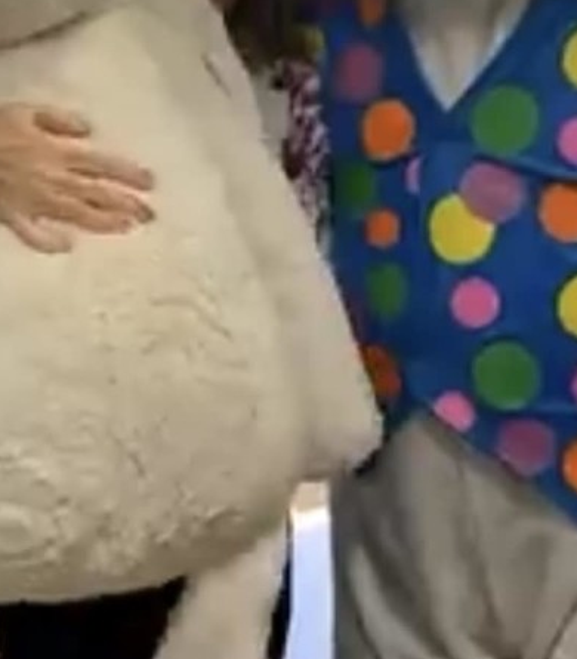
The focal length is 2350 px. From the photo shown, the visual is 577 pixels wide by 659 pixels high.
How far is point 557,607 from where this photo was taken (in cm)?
146

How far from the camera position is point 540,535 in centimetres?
146

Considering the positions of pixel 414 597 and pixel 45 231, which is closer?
pixel 45 231

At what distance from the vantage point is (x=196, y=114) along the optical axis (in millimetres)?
1354

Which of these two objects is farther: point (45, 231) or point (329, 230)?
point (329, 230)

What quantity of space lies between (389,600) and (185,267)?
331 mm

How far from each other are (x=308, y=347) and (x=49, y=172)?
0.61 ft

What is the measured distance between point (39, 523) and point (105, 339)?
104 mm

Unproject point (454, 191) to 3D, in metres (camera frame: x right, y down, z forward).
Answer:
(0.10, -0.08, 1.42)

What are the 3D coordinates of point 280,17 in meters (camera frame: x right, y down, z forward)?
(-0.01, -0.20, 1.53)

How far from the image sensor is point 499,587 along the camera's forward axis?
58.0 inches

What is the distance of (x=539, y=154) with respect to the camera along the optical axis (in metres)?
1.41

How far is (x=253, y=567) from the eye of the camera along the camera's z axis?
1.37 metres

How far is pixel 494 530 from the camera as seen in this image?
4.79 feet

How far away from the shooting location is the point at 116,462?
1.27 meters

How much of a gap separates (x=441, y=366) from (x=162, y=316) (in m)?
0.23

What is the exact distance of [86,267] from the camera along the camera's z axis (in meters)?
1.27

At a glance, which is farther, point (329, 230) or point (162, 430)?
point (329, 230)

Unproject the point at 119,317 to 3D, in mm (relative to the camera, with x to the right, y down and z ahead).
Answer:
(-91, -6, 1266)

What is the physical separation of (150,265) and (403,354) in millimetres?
234

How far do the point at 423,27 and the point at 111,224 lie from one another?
0.90 ft
